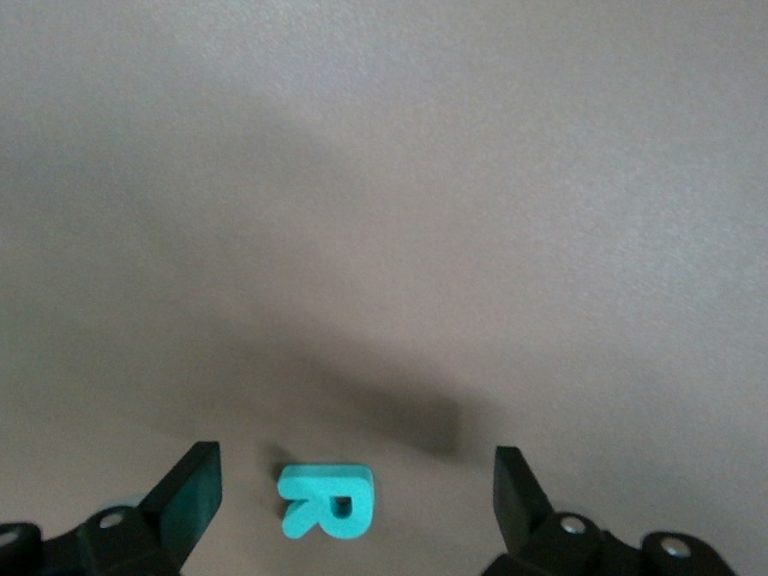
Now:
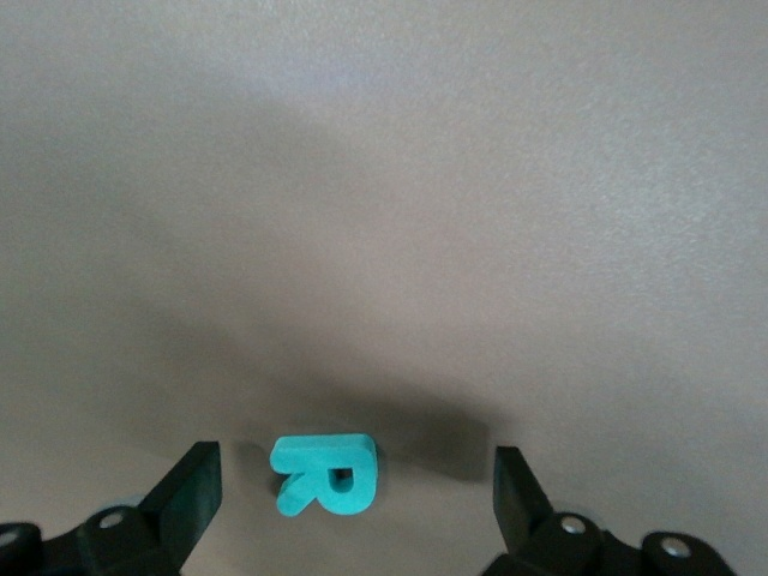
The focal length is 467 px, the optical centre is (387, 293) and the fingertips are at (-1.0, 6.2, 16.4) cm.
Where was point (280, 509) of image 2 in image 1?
[285, 531]
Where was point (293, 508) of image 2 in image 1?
[297, 530]
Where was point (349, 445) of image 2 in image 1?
[349, 476]
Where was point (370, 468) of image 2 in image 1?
[368, 497]
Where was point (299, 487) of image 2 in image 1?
[302, 512]
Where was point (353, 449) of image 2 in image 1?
[352, 480]
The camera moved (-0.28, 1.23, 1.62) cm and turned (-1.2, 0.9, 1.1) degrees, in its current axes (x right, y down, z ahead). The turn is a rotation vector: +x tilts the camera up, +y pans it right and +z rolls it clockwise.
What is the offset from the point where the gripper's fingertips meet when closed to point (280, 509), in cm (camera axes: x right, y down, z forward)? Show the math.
Same point in image 1: (285, 531)
Lens distortion: small
With the camera's turn undone = (285, 531) rotated by (1.2, -0.9, -1.1) degrees = (283, 522)
Shift in y = 522 - 509 = 13 px
Pixels from centre = 522 - 293 = 229 px
Depth = (focal length * move down - pixels from centre * move ahead) / shift = (467 * 1.23 - 229 * 1.62) / 13 = (574.41 - 370.98) / 13 = 203.43 / 13 = 15.6 cm
Right of the camera = (x - centre x) * depth / focal length = (280 - 387) * 15.6 / 467 = -3.6 cm
Down from the camera = (y - centre y) * depth / focal length = (509 - 293) * 15.6 / 467 = 7.2 cm
Offset = (right, down, depth) - fingertips = (-3.6, 7.2, 15.6) - (-1.0, 6.2, 16.4) = (-2.6, 1.0, -0.8) cm
Between the fingers? maybe
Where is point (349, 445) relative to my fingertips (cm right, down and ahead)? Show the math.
Same point in image 1: (349, 476)
Lens distortion: small
With the camera's turn undone = (349, 476) rotated by (1.2, -0.9, -1.1) degrees = (345, 466)
Shift in y = 466 - 445 = 21 px
Pixels from centre = 466 - 293 = 173 px
Depth = (focal length * move down - pixels from centre * move ahead) / shift = (467 * 1.23 - 173 * 1.62) / 21 = (574.41 - 280.26) / 21 = 294.15 / 21 = 14.0 cm
Right of the camera = (x - centre x) * depth / focal length = (349 - 387) * 14.0 / 467 = -1.1 cm
Down from the camera = (y - centre y) * depth / focal length = (445 - 293) * 14.0 / 467 = 4.6 cm
Offset = (right, down, depth) - fingertips = (-1.1, 4.6, 14.0) - (-1.0, 6.2, 16.4) = (-0.1, -1.6, -2.4) cm
Between the fingers? no
